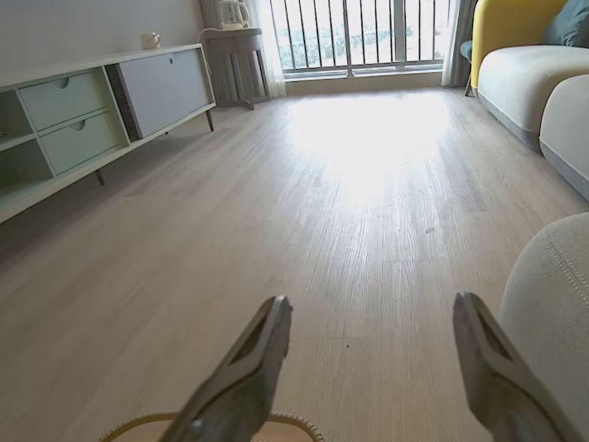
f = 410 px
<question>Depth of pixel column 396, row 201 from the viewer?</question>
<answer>Estimated at 1.389 m.</answer>
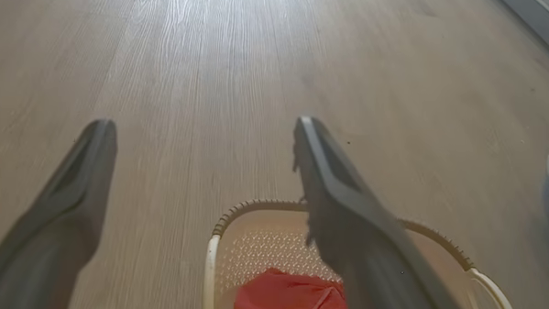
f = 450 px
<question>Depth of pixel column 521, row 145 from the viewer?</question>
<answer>Estimated at 0.994 m.</answer>
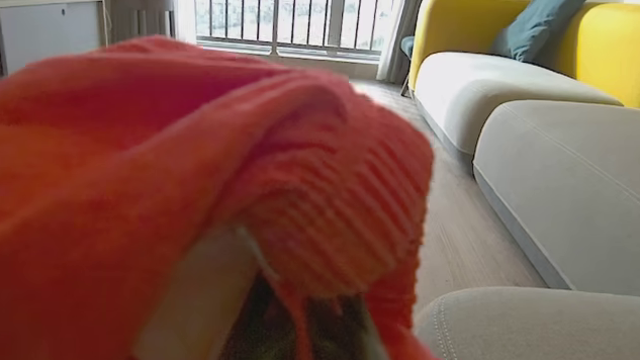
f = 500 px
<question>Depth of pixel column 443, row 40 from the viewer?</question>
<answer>Estimated at 2.793 m.</answer>
